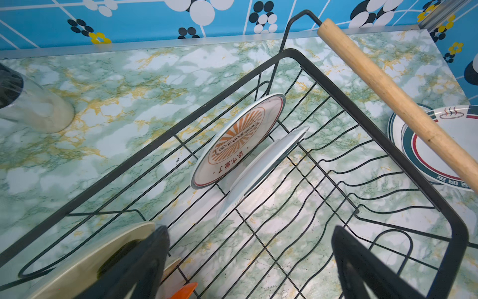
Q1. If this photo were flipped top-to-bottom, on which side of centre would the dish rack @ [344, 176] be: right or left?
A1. right

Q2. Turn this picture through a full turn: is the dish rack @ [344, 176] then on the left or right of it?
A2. right

